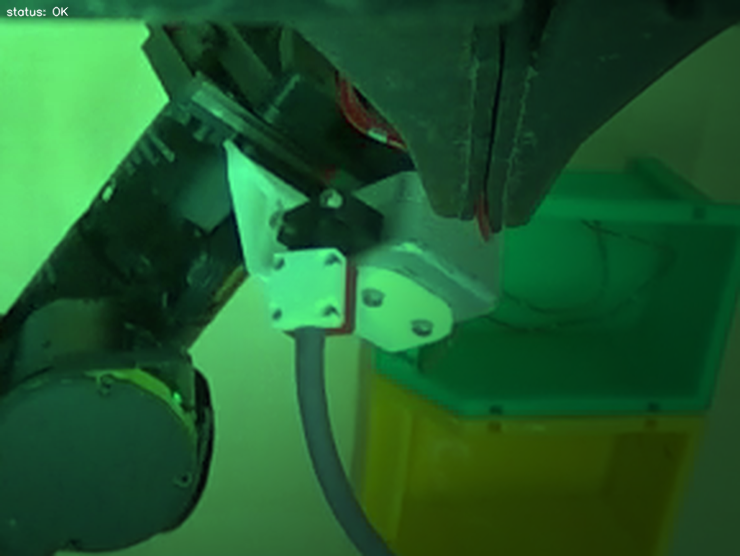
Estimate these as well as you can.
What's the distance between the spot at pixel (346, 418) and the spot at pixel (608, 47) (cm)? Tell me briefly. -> Straight line: 52.5 cm.
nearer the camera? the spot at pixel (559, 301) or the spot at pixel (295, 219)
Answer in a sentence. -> The spot at pixel (295, 219) is closer to the camera.
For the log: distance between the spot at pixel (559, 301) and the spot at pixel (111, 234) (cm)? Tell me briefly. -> Roughly 31.4 cm in a straight line.
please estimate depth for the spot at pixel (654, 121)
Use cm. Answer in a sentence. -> Its depth is about 54.3 cm.
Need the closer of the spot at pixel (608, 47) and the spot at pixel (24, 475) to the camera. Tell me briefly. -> The spot at pixel (608, 47), by the look of it.
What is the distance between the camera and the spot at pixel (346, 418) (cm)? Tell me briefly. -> Roughly 59.6 cm from the viewpoint.
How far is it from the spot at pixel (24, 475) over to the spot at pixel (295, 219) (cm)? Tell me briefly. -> ~10.0 cm
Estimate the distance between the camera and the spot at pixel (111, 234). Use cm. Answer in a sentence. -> It's roughly 33.2 cm from the lens.
